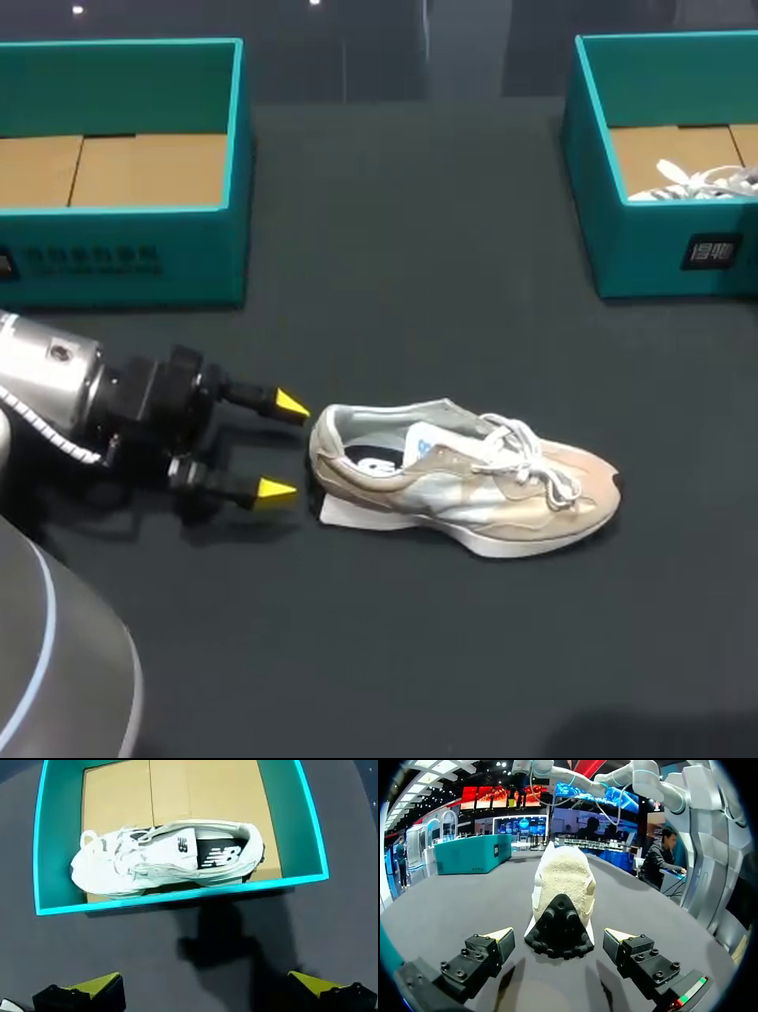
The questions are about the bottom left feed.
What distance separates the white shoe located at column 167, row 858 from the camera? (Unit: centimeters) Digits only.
27.4
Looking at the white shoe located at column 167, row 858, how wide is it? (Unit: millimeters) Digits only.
78
